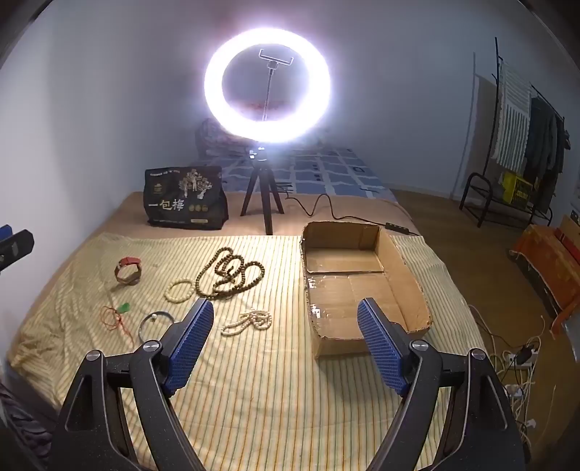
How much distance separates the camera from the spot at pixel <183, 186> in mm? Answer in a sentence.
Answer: The camera sees the spot at pixel <183, 186> at a depth of 514 mm.
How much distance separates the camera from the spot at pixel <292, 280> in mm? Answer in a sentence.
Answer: The camera sees the spot at pixel <292, 280> at a depth of 396 mm.
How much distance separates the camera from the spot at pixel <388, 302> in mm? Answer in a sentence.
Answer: The camera sees the spot at pixel <388, 302> at a depth of 344 mm.
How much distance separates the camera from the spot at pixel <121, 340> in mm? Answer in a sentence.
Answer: The camera sees the spot at pixel <121, 340> at a depth of 261 mm.
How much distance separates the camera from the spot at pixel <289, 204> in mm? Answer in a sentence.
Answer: The camera sees the spot at pixel <289, 204> at a depth of 661 mm.
